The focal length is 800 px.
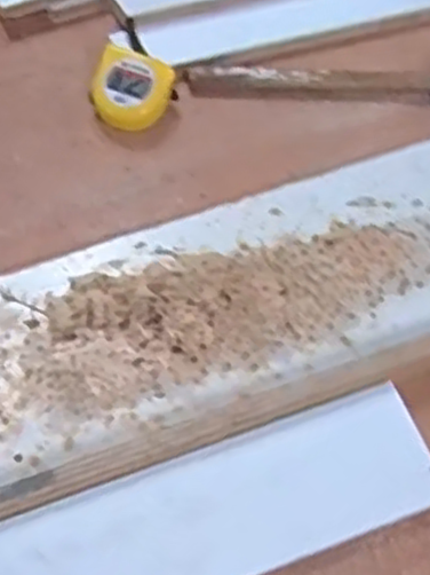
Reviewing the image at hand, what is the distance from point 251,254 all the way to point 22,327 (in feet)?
0.714

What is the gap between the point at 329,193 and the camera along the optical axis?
0.784m

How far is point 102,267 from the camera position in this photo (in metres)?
0.713

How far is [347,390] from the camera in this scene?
2.177 ft

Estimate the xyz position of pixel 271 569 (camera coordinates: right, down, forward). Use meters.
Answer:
(0.042, 0.212, 0.601)

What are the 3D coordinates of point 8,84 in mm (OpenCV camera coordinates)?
(-222, -218, 846)

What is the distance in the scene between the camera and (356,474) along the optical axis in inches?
25.13

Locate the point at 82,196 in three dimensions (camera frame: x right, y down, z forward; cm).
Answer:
(-13.0, -8.9, 77.9)

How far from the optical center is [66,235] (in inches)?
29.77

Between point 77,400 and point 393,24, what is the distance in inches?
22.61

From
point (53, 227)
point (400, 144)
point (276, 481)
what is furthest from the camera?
point (400, 144)

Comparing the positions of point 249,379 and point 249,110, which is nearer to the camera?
point 249,379

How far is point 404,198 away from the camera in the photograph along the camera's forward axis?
0.787m

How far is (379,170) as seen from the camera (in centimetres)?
81.0

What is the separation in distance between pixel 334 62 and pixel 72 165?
29.9cm

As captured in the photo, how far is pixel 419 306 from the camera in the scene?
728 mm

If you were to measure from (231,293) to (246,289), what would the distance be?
0.047 ft

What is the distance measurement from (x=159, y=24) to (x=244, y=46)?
9.6 centimetres

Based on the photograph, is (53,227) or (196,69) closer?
(53,227)

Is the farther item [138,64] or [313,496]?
[138,64]

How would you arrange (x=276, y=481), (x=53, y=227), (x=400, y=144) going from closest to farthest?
(x=276, y=481), (x=53, y=227), (x=400, y=144)

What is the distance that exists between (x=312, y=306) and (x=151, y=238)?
0.157 metres

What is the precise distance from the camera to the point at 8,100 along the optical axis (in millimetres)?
835
